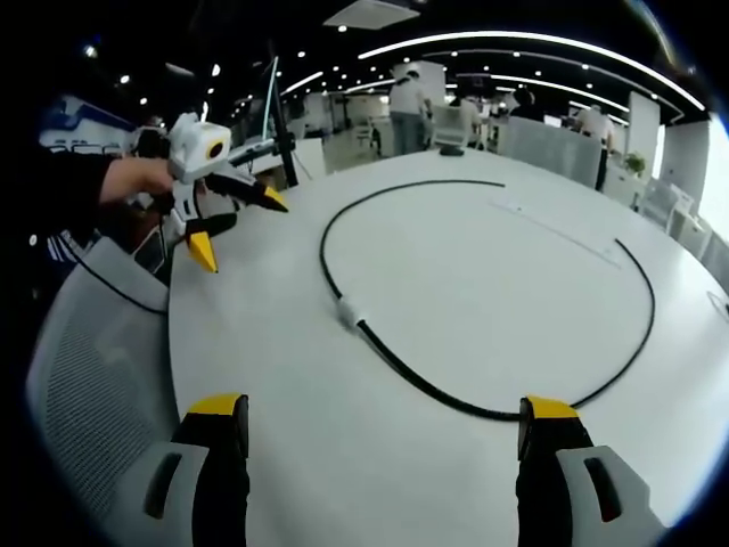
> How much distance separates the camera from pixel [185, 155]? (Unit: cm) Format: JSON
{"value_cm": 18.7}
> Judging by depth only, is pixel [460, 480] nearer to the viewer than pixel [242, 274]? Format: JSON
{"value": true}
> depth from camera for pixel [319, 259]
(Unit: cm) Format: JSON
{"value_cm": 32.3}
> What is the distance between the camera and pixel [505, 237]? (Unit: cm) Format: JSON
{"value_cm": 33.2}
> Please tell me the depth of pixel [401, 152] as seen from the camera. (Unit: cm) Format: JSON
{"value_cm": 296.5}
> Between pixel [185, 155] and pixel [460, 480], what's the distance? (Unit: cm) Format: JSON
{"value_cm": 40.0}
